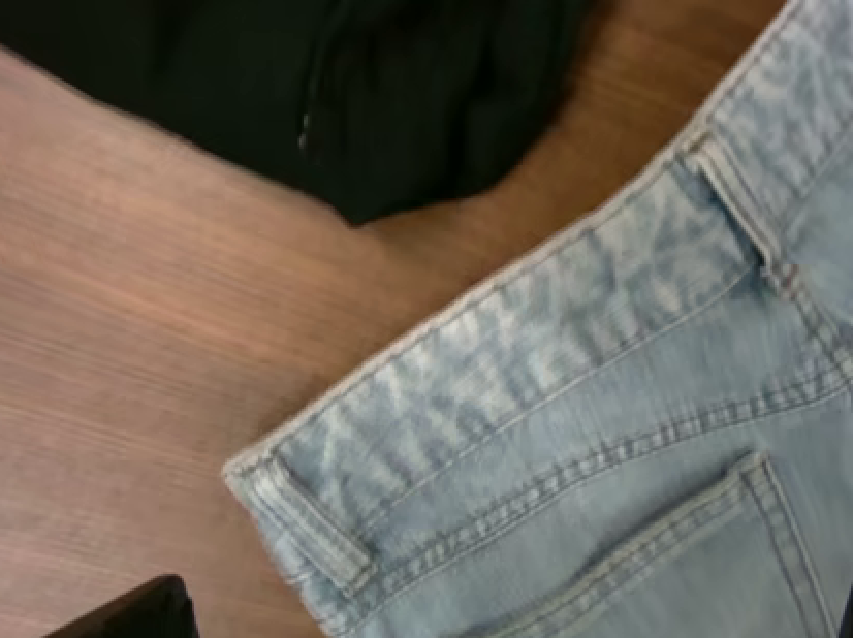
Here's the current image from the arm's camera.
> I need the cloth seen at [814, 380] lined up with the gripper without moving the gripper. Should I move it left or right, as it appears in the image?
left
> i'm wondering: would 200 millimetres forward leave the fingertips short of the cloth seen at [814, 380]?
no
